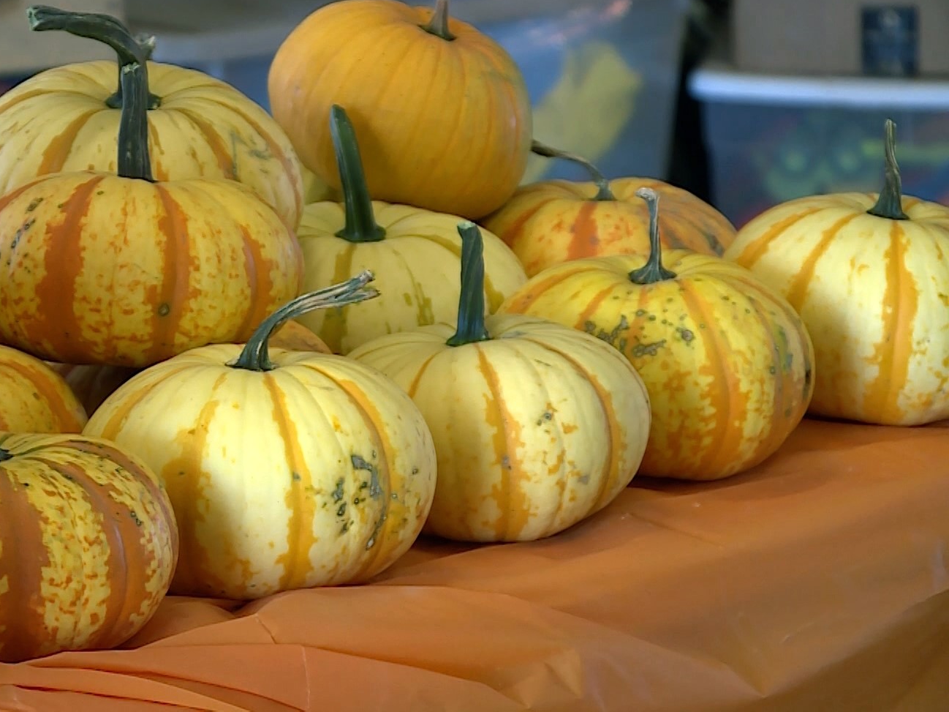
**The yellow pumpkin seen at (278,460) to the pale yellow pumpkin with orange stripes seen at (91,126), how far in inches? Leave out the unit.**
10

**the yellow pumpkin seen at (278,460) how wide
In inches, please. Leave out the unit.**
5

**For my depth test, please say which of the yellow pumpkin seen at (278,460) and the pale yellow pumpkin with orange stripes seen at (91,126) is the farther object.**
pale yellow pumpkin with orange stripes

